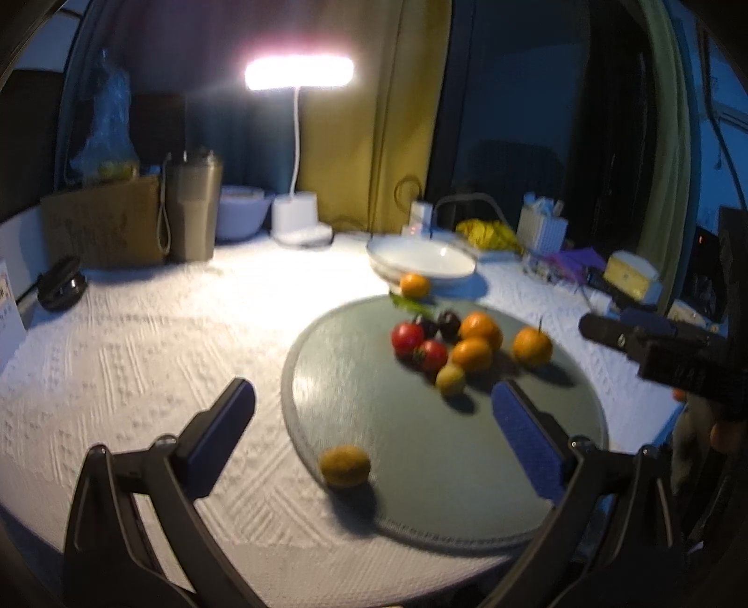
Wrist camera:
which direction in depth does the yellow-green fruit at (451, 380) travel to get to the small yellow-brown fruit at (345, 466): farther from the camera or closer to it?
Answer: closer
does moving the empty white bowl at (423, 262) to the small yellow-brown fruit at (345, 466) mean bringing it closer to the camera or farther from the camera?
Answer: closer
Looking at the small yellow-brown fruit at (345, 466), would the small orange at (415, 285) have to come closer to the camera or go farther from it to end up there?
Answer: closer
Picture-wise, is the small orange at (415, 285) up or down from the yellow-green fruit at (451, 380)?
Answer: up
quick one: in the image, would the empty white bowl at (423, 262) go down or up to get to the yellow-green fruit at (451, 380)?
Answer: down
